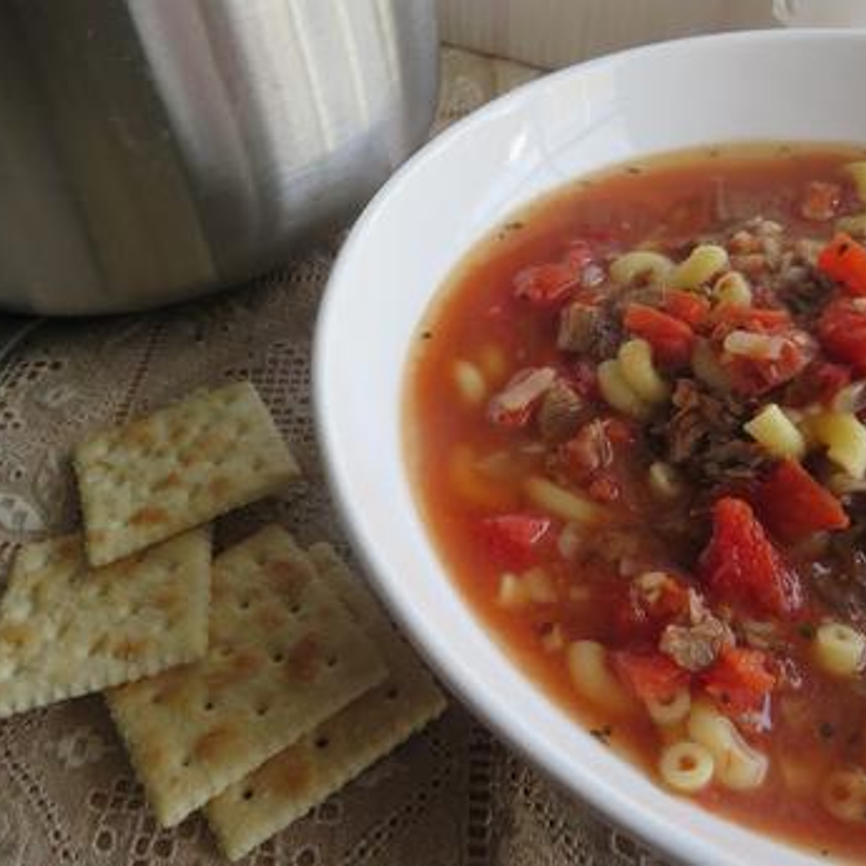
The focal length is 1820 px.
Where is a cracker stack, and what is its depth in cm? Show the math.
Pixel: (204, 628)
Edge pixels: (74, 458), (340, 784)
Apparent size = sqrt((340 - 74)**2 + (784 - 458)**2) = 421 px
Physical size ~ 8.5 cm
Distance from the camera = focal length * physical size / apparent size = 1820 * 8.5 / 421 = 36.7 cm
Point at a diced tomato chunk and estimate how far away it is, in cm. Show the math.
Pixel: (746, 563)
Edge pixels: (714, 505), (784, 613)
Apparent size = sqrt((784 - 714)**2 + (613 - 505)**2) = 129 px
Physical size ~ 2.4 cm
Distance from the camera = focal length * physical size / apparent size = 1820 * 2.4 / 129 = 33.9 cm
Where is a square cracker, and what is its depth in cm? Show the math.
Pixel: (332, 736)
Edge pixels: (232, 859), (400, 638)
Apparent size = sqrt((400 - 232)**2 + (859 - 638)**2) = 278 px
Physical size ~ 5.4 cm
Distance from the camera = focal length * physical size / apparent size = 1820 * 5.4 / 278 = 35.4 cm
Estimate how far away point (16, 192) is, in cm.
39.5
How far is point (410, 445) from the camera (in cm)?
37.3
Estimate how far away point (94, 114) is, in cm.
38.1
